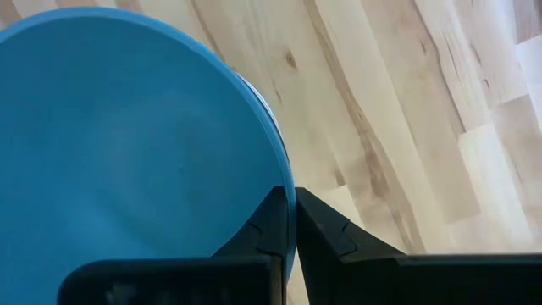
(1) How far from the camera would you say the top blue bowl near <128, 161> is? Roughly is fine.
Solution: Around 0.14 metres.
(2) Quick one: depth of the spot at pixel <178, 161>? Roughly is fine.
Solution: 0.13 metres from the camera.
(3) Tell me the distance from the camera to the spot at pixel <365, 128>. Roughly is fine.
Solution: 0.31 metres from the camera.
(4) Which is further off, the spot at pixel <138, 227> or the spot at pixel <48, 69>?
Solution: That would be the spot at pixel <138, 227>.
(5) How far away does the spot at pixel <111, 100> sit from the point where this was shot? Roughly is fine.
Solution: 0.12 metres, roughly.
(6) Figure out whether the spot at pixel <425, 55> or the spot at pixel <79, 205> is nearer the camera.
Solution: That's the spot at pixel <79, 205>.
